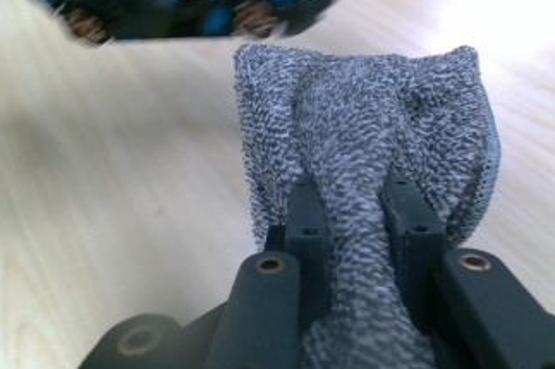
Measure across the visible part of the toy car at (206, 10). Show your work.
True span ≈ 12.9 cm
Edges: (54, 10), (325, 10)
Span in pixels = 325 − 54 = 271 px
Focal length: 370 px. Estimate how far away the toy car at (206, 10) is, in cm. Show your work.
Distance from the camera = focal length × true span ÷ span in pixels = 370 × 12.9 ÷ 271 = 17.6 cm
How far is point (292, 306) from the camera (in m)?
0.057
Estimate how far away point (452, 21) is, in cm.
31.0
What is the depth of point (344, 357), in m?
0.069
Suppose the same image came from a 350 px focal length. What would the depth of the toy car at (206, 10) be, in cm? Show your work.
Distance from the camera = focal length × true span ÷ span in pixels = 350 × 12.9 ÷ 271 = 16.7 cm
